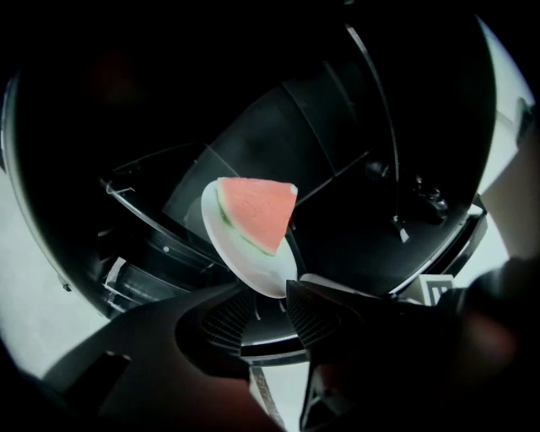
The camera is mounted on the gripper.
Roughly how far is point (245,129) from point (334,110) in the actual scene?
The vector from point (245,129) to point (334,110) has a length of 0.230 m.
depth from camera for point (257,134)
The distance from the camera to point (257,134) is 0.267 m.
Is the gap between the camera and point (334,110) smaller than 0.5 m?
yes
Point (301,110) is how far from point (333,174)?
A straight line from point (333,174) to point (301,110) would be 0.199 m long.
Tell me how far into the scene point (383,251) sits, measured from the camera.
The camera is separated from point (383,251) by 0.194 m.
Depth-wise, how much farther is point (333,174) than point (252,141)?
Relative to point (252,141), point (333,174) is further back by 0.074 m.
